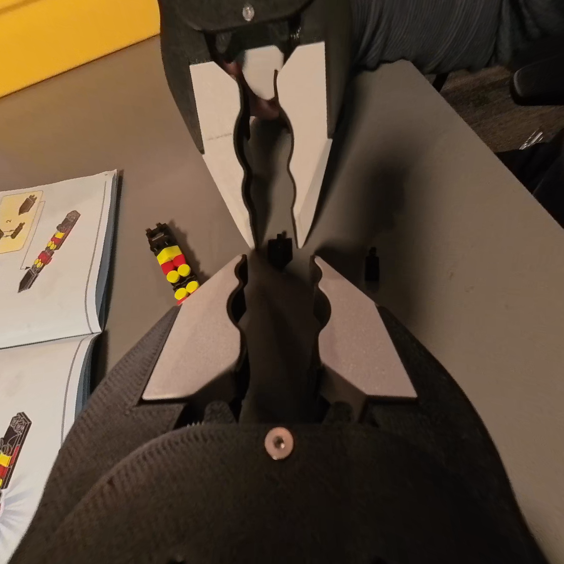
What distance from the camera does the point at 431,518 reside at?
0.134 feet

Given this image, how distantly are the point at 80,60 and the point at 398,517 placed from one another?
0.419 m

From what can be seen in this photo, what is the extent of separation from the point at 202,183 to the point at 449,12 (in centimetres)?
25.4

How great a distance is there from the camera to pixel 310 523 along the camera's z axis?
0.040m

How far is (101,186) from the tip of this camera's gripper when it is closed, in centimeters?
16.3

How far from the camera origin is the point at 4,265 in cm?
17.1

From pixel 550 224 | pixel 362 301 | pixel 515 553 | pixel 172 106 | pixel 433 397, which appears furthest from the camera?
pixel 172 106

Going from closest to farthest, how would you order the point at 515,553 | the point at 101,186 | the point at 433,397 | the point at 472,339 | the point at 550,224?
1. the point at 515,553
2. the point at 433,397
3. the point at 472,339
4. the point at 550,224
5. the point at 101,186

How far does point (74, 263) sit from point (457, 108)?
1546 millimetres

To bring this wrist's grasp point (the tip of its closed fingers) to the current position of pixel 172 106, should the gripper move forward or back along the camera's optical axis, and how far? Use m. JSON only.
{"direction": "forward", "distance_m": 0.072}

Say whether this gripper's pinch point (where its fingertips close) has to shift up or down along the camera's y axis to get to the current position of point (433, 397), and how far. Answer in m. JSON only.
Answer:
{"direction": "down", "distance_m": 0.046}

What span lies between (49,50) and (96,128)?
10.4 cm

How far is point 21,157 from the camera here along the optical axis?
215 mm

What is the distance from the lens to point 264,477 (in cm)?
4.5

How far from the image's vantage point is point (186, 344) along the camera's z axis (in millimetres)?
78

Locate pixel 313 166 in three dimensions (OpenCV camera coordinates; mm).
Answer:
(18, -65, 133)

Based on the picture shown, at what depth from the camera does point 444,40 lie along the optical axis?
0.213 meters

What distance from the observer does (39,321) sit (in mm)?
155

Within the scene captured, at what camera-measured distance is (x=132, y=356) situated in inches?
2.87

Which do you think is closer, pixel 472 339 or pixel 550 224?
pixel 472 339

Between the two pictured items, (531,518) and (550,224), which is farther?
(550,224)

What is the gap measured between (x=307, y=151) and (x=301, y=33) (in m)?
0.050

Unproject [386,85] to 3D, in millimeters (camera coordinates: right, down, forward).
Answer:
(94, -177, 213)

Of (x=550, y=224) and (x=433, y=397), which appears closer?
(x=433, y=397)

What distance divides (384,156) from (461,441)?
0.636ft

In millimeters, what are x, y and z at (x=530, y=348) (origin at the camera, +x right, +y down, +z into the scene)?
(140, 38, 133)

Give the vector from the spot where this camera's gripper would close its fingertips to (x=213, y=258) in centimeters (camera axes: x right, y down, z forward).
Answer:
(-4.9, -0.2, 1.5)
